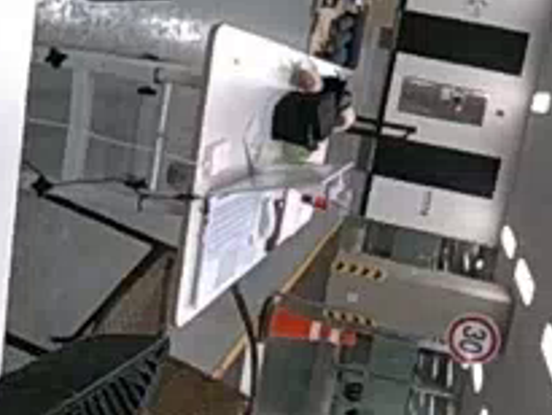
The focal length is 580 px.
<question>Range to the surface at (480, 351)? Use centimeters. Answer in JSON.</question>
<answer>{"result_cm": 537.9}</answer>
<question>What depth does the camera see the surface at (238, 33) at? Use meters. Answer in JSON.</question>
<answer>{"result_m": 1.178}</answer>
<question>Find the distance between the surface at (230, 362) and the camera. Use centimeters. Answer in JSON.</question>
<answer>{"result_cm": 452.8}</answer>
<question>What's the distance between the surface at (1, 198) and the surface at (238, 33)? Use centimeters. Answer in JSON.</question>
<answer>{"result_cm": 71.8}</answer>
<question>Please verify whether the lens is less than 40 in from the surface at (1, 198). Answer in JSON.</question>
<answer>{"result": true}</answer>
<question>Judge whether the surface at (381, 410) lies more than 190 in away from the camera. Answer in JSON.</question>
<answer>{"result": true}</answer>
